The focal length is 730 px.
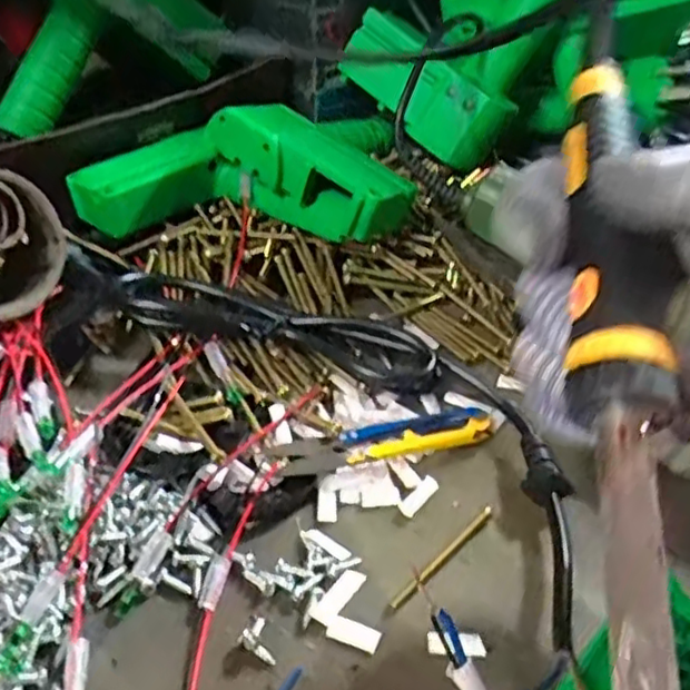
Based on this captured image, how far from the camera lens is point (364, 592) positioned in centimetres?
26.7

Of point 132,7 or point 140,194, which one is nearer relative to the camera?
point 140,194

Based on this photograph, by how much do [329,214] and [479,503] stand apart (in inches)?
6.90

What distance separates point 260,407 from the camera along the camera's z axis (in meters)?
0.33

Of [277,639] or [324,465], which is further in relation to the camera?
[324,465]

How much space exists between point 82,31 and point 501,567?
41.1 centimetres

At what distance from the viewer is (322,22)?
1.559ft

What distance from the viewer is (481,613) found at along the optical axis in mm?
260

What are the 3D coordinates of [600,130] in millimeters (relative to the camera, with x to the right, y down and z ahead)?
(72, -60, 206)

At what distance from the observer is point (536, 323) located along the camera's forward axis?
0.702 feet

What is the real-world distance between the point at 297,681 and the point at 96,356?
7.26 inches

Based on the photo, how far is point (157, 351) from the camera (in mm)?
349

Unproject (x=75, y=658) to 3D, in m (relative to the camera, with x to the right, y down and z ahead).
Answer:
(-0.088, 0.102, 0.239)

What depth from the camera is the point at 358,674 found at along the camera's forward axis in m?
0.24

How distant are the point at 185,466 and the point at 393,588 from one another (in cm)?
9.6

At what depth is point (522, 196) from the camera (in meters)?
0.21

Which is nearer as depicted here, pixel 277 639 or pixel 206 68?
pixel 277 639

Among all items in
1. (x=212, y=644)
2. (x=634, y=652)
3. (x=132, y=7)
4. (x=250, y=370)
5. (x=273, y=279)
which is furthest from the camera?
(x=132, y=7)

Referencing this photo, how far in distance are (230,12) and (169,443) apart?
1.067 feet

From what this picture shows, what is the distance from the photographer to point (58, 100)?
464mm

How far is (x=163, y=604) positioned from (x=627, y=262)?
193 millimetres

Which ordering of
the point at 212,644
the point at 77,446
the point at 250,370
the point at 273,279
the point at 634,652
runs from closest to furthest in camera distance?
the point at 634,652 < the point at 212,644 < the point at 77,446 < the point at 250,370 < the point at 273,279

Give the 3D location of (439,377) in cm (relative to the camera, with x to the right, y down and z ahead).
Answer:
(4.4, 1.5, 34.0)
